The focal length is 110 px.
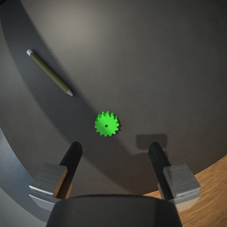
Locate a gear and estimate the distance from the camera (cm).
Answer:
[105, 121], 18.8 cm

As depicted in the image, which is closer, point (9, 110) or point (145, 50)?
point (145, 50)

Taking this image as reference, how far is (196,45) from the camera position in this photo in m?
0.160

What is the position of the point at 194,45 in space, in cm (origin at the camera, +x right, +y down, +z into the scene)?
(16.5, -13.8, 16.1)

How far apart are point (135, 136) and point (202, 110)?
0.176 meters

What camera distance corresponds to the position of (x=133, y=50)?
0.549 ft

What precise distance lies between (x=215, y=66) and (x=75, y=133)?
0.353m

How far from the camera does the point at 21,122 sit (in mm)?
201

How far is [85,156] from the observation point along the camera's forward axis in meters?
0.232

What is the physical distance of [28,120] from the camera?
0.656 feet

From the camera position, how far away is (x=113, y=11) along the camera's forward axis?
0.462ft

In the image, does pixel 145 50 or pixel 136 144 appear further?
pixel 136 144

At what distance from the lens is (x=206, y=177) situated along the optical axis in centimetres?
40.3

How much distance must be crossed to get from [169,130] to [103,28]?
23.6 cm

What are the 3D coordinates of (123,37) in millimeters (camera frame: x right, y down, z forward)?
(16, -127, 159)

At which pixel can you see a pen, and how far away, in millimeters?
(49, 72), 164 millimeters

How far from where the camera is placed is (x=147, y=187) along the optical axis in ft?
0.934

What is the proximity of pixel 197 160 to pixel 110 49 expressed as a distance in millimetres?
380

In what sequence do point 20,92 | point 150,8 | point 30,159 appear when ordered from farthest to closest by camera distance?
1. point 30,159
2. point 20,92
3. point 150,8
